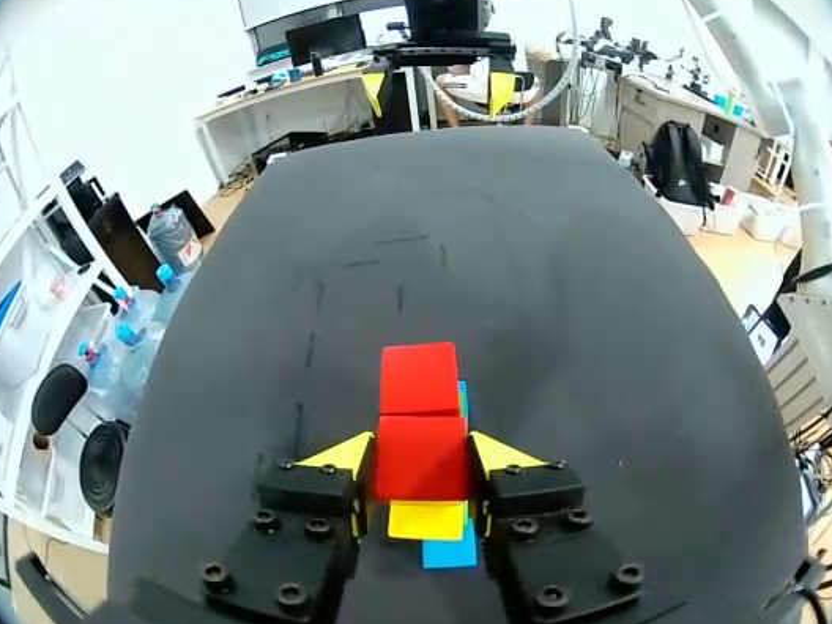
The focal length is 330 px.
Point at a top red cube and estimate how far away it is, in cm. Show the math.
Pixel: (421, 371)
Opposite edges: (380, 379), (457, 379)
Size in pixels = 457 - 380 = 77 px
Real size ≈ 3.0 cm
Depth = focal length · real size / size in pixels = 330 · 3.0 / 77 = 12.9 cm
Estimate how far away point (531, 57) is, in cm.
177.9
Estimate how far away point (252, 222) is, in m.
0.454
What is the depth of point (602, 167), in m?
0.464
